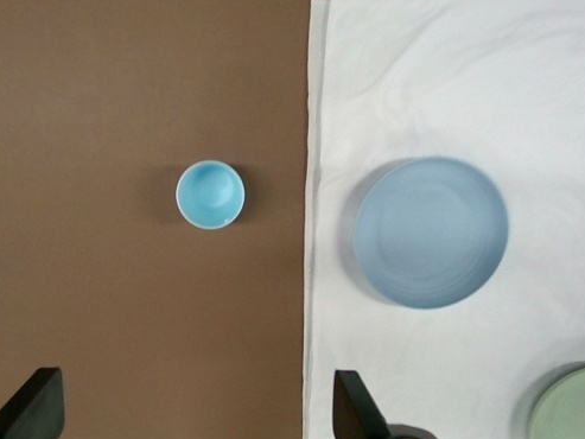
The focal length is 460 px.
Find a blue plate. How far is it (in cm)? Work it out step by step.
Location: (430, 241)
Edge pixels: (360, 267), (500, 197)
Span in the image = √((500 - 360)² + (267 - 197)²) = 157 px
Real span ≈ 19.8 cm
Distance from the camera = focal length · real span / span in the image = 460 · 19.8 / 157 = 58.0 cm
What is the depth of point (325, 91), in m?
0.570
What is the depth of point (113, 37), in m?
0.563
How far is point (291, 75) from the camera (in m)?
0.569
